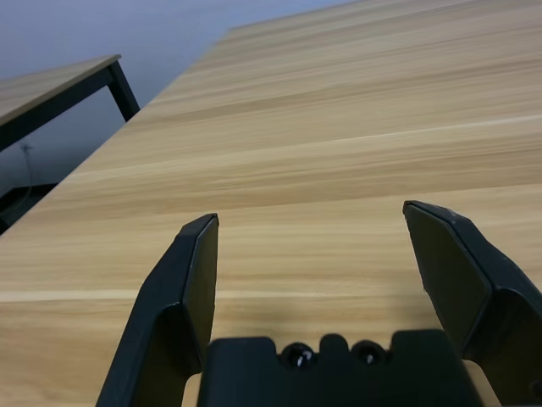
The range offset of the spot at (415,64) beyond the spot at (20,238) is 103 mm.
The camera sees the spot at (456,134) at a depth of 243 mm.
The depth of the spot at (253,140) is 310 mm.
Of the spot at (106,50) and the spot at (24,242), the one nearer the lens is the spot at (24,242).
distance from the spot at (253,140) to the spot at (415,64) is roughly 209 mm
